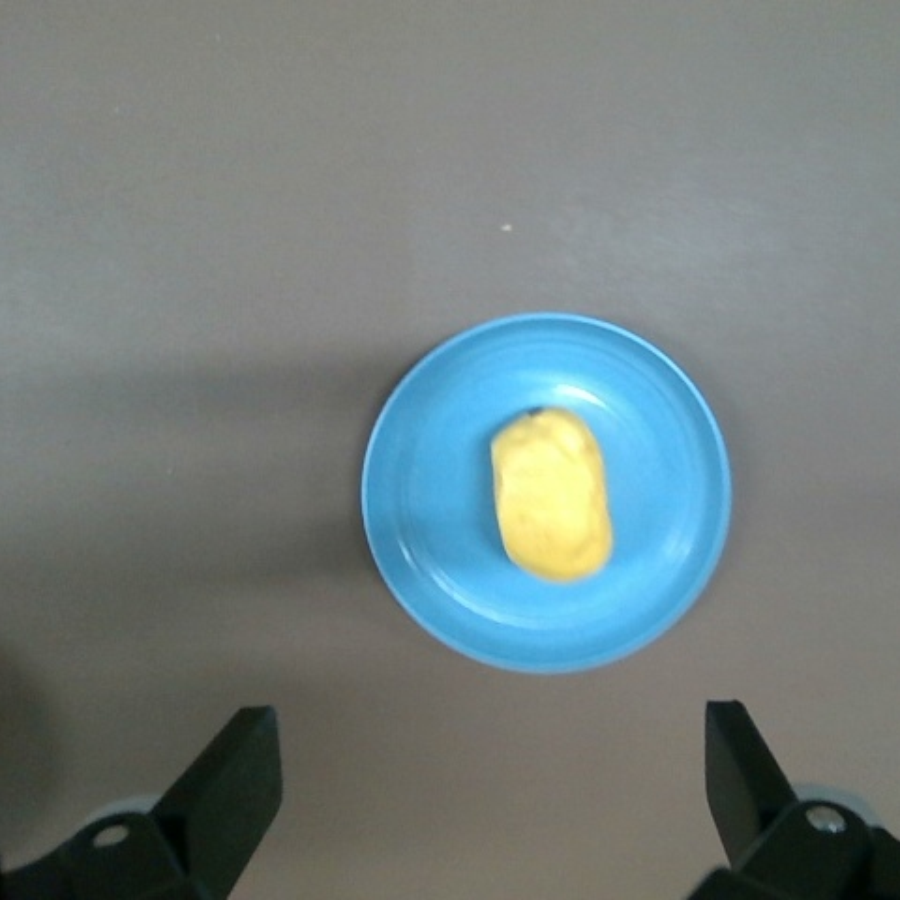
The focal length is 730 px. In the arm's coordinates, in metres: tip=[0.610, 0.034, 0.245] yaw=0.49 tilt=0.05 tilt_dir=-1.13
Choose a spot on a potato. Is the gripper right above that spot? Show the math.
Potato: at (554, 495)
Where the gripper would land: (516, 503)
Gap right in the image ≈ 0.019 m
Gap up in the image ≈ 0.004 m
Image right, in the arm's axes = (cos(yaw), sin(yaw)) = (cos(0.49), sin(0.49)) = (0.882, 0.471)
Image up, in the arm's axes = (-sin(yaw), cos(yaw)) = (-0.471, 0.882)
Move = gap right * image right + gap up * image up = 0.019 * (0.882, 0.471) + 0.004 * (-0.471, 0.882) = (0.015, 0.012) m
New position = tip + move = (0.610, 0.034) + (0.015, 0.012) = (0.625, 0.046) m
Length of the move = sqrt(0.015^2 + 0.012^2) = 0.019 m
Lined up (within 0.02 m)? 0.019 < 0.02, so yes
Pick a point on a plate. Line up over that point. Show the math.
Plate: at (428, 469)
Where the gripper would land: (516, 503)
Gap right in the image ≈ -0.049 m
Gap up in the image ≈ 0.010 m
Image right, in the arm's axes = (cos(yaw), sin(yaw)) = (cos(0.49), sin(0.49)) = (0.882, 0.471)
Image up, in the arm's axes = (-sin(yaw), cos(yaw)) = (-0.471, 0.882)
Move = gap right * image right + gap up * image up = -0.049 * (0.882, 0.471) + 0.010 * (-0.471, 0.882) = (-0.048, -0.014) m
New position = tip + move = (0.610, 0.034) + (-0.048, -0.014) = (0.562, 0.020) m
Length of the move = sqrt((-0.048)^2 + (-0.014)^2) = 0.050 m
Already lined up (within 0.02 m)? 0.050 >= 0.02, so no
